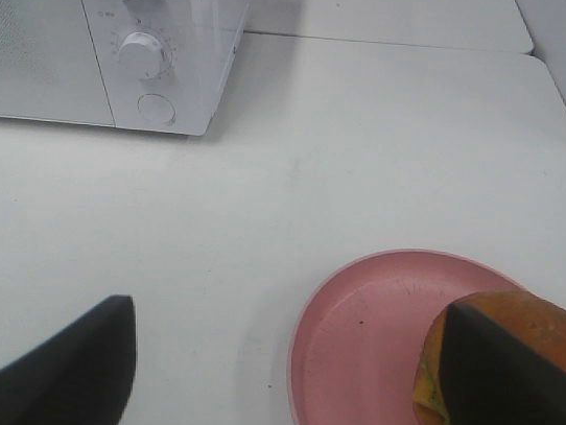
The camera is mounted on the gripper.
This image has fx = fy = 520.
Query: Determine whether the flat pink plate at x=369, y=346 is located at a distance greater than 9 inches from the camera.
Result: Yes.
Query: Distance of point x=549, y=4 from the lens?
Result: 26.5 inches.
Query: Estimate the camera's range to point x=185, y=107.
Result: 20.0 inches.
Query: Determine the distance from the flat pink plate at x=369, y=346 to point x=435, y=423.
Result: 3.0 inches.
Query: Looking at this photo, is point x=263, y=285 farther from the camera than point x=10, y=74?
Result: No.
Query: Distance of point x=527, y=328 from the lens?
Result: 11.4 inches.
